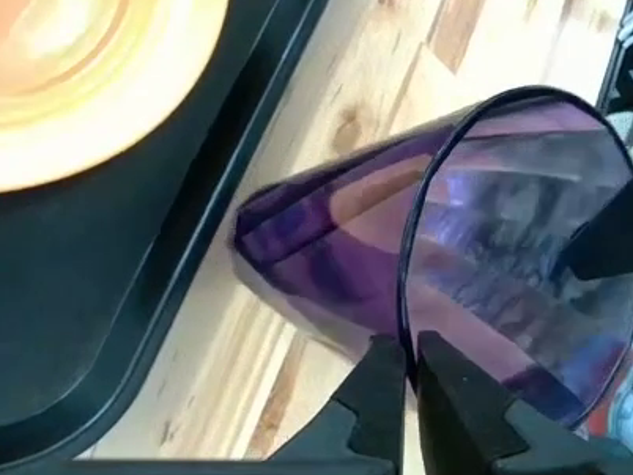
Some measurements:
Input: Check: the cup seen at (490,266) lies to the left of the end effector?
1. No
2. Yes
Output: 1.
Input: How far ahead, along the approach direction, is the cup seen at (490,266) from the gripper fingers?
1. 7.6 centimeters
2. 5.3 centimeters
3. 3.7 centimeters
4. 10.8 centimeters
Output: 2.
